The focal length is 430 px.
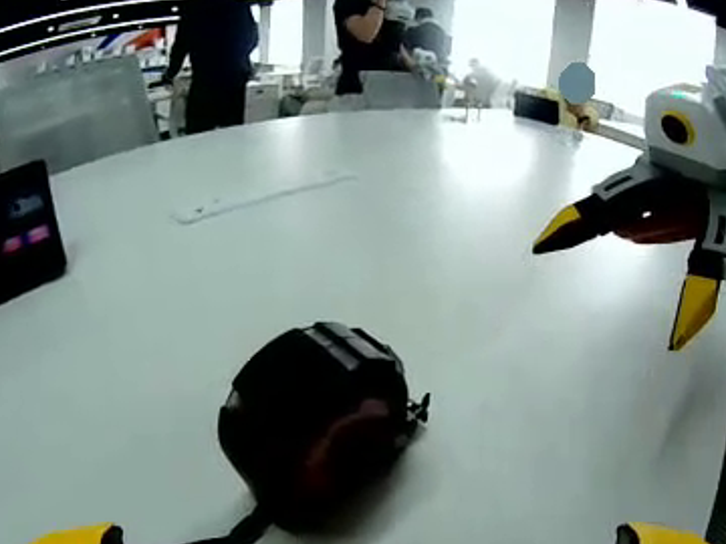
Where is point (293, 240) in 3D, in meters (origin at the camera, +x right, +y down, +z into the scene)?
(-0.076, -0.035, 0.467)

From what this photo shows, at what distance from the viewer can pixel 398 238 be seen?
0.48 metres

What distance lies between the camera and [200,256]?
432mm

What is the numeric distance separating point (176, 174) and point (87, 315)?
18.15 inches

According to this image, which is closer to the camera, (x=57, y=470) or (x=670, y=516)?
(x=670, y=516)

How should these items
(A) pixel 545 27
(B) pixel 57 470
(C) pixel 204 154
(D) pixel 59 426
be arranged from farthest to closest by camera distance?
(A) pixel 545 27, (C) pixel 204 154, (D) pixel 59 426, (B) pixel 57 470

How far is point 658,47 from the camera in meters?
3.86

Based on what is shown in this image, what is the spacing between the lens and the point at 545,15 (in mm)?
4687

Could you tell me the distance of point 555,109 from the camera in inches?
71.98

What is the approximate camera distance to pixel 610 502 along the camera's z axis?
7.37 inches

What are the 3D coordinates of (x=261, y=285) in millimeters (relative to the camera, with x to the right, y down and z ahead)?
(-93, 11, 382)

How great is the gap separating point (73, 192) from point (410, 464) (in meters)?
0.80

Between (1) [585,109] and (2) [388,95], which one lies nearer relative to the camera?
(2) [388,95]

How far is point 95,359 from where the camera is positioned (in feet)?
0.94

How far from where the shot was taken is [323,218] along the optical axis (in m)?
0.53

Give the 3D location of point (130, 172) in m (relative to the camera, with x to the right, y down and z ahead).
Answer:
(-0.480, -0.222, 0.778)

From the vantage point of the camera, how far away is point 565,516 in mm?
184

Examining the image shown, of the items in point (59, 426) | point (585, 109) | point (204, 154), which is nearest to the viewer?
point (59, 426)

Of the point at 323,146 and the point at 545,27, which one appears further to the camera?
the point at 545,27

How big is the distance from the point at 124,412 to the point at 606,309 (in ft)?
1.38

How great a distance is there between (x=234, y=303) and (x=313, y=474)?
0.754ft

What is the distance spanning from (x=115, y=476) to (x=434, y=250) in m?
0.37

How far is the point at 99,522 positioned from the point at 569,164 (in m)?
1.14
